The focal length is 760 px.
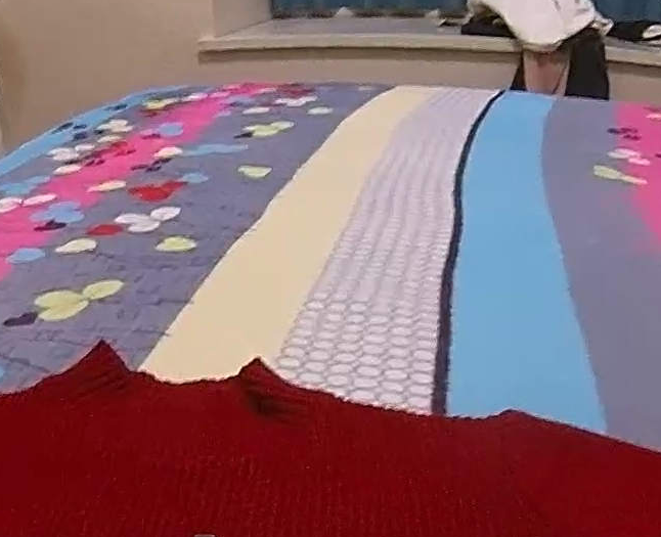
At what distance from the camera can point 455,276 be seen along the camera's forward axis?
24.63 inches

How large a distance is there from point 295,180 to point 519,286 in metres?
0.35

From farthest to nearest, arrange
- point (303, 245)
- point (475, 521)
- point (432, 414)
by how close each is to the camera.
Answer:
point (303, 245) > point (432, 414) > point (475, 521)

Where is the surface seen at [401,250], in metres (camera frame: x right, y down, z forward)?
(0.063, -0.017, 0.679)

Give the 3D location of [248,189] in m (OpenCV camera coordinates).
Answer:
(-0.091, -0.089, 0.853)

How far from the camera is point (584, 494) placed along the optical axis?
33.7 cm

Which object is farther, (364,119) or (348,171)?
(364,119)

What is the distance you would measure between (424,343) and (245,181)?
43.0 cm

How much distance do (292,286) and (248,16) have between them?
6.171 feet

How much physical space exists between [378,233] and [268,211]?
12.7cm

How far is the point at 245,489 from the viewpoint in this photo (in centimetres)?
35.0

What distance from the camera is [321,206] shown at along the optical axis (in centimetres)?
79.8

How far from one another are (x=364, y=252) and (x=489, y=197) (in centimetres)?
22.0

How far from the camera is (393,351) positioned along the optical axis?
1.674 feet

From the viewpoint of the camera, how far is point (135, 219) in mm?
773

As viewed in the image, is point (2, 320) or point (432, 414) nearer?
point (432, 414)

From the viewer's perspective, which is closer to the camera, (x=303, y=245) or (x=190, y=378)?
(x=190, y=378)

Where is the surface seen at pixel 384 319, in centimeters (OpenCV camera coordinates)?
(3.8, 3.6, 55.1)

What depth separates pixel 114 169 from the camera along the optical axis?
96.0 cm

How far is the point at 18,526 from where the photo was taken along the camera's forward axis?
0.32m

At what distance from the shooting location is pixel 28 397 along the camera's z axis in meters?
0.41

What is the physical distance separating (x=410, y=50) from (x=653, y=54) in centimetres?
63.4

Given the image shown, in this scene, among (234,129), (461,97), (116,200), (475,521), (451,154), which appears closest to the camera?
(475,521)
